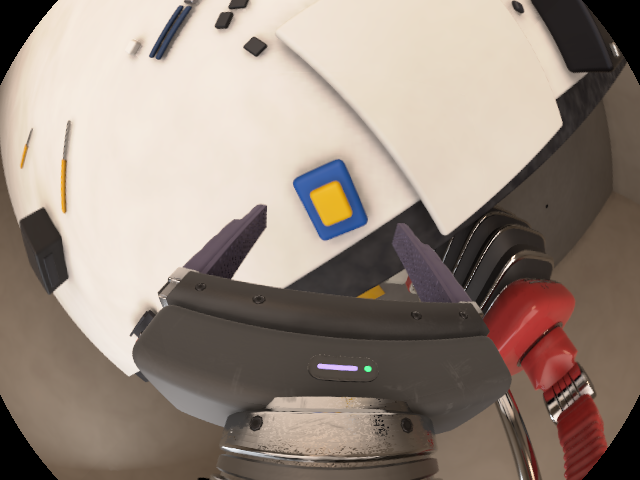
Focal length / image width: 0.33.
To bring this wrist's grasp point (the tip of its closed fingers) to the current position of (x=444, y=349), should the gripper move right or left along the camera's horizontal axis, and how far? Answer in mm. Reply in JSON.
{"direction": "right", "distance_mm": 30}

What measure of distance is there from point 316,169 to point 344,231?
8.7cm

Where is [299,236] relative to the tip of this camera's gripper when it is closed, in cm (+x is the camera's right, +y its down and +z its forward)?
(-4.1, 1.0, 9.5)

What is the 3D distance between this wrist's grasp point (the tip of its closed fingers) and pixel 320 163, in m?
0.095

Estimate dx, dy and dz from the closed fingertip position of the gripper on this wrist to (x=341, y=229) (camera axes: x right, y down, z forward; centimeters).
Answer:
(1.6, 0.2, 6.8)

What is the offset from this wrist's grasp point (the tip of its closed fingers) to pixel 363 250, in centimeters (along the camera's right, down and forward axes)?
(6.1, 3.3, 14.5)

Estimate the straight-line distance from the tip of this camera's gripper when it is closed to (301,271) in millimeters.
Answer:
142

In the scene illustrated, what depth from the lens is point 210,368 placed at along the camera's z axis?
43 millimetres

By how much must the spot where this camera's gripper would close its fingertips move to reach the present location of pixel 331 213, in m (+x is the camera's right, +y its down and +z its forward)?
(0.002, -0.017, 0.050)

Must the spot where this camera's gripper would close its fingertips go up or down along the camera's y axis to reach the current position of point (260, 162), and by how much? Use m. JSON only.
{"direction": "up", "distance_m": 0.085}

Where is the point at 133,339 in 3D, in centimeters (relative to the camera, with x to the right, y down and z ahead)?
(-69.2, 36.9, 51.8)

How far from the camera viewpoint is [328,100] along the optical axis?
0.724ft

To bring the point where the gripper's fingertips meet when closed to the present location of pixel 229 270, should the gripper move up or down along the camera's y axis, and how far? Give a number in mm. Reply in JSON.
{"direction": "down", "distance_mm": 34}

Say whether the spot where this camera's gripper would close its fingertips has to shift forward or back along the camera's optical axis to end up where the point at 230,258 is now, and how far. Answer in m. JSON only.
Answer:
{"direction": "back", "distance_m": 0.082}

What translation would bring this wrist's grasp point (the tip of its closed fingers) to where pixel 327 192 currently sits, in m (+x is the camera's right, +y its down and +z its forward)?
(-0.003, -0.041, 0.039)

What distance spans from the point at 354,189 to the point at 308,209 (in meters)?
0.062

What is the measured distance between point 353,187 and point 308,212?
0.212ft

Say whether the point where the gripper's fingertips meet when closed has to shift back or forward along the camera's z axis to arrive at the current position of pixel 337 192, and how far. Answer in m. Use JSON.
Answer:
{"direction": "forward", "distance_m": 0.039}

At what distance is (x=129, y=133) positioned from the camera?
231 mm

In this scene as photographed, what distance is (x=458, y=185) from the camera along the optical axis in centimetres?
23.8
